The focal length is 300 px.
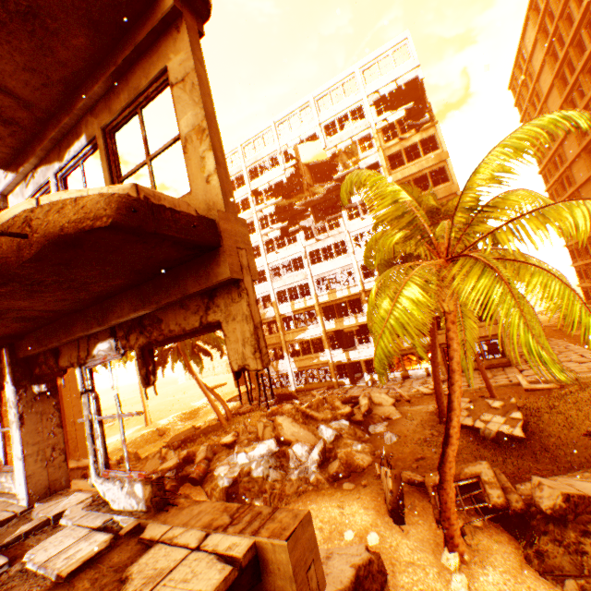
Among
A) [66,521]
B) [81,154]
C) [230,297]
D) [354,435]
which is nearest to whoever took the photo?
[230,297]

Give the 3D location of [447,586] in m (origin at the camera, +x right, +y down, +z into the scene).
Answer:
(3.25, 6.23, 6.32)

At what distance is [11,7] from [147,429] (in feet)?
117

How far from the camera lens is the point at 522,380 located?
18125 millimetres

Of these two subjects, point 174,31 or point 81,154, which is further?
point 81,154

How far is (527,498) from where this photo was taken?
8070 mm

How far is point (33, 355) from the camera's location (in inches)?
195

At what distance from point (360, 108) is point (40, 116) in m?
32.5

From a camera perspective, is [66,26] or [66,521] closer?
[66,26]

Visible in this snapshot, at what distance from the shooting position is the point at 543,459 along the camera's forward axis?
10.9 metres

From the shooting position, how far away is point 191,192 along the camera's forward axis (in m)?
3.25

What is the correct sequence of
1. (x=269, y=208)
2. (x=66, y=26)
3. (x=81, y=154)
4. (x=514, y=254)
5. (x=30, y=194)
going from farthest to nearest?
(x=269, y=208)
(x=514, y=254)
(x=30, y=194)
(x=81, y=154)
(x=66, y=26)

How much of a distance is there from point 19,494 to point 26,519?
66 centimetres

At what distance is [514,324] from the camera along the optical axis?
4.11 m

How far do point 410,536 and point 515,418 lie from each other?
8.68 meters

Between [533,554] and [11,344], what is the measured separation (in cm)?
1170

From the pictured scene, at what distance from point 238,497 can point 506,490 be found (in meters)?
8.58

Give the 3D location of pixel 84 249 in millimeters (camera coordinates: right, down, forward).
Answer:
(-1516, -328, 2123)

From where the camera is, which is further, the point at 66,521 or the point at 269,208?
the point at 269,208

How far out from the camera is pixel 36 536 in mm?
3721

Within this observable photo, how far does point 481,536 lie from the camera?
762 centimetres

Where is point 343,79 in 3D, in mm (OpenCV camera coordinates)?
(4753, -21549, 29531)

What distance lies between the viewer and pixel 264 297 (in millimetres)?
40188
